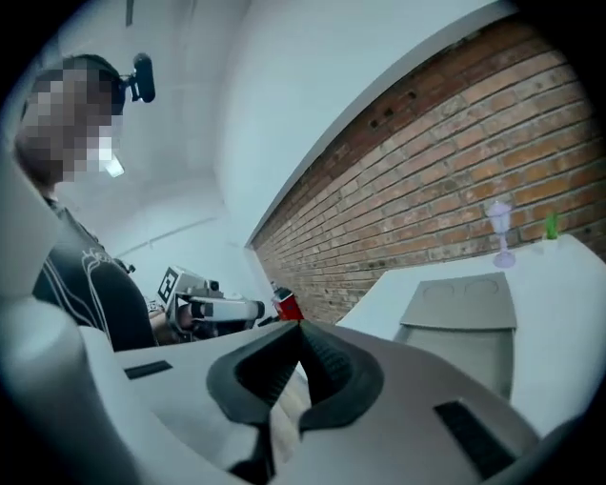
Input: Is the spot at pixel (172, 222) in excess of 70 centimetres from the lens?
Output: Yes.
Input: From the viewpoint of this shot, is the spot at pixel (309, 255) under 200 centimetres away?
Output: Yes.
Input: I'd like the distance from the camera to the spot at pixel (265, 247).
Output: Around 183.1 centimetres.
Input: How far is the spot at pixel (346, 210) from where the picture was taken?
Output: Around 72.3 centimetres.
